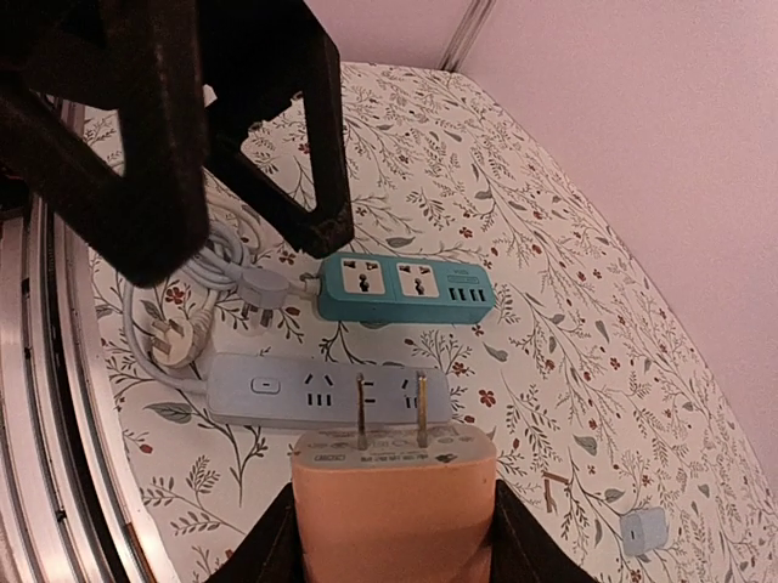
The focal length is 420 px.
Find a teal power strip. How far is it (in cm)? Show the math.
Location: (366, 288)
Opposite edges: (405, 323), (408, 258)
Span in the image = √((408 − 405)² + (323 − 258)²) = 65 px
True span ≈ 5.6 cm
Depth = focal length × true span / span in the image = 420 × 5.6 / 65 = 36.2 cm
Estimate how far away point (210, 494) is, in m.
0.225
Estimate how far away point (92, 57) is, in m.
0.076
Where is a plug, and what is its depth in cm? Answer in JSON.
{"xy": [395, 501], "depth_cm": 7.0}
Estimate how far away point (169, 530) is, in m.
0.201
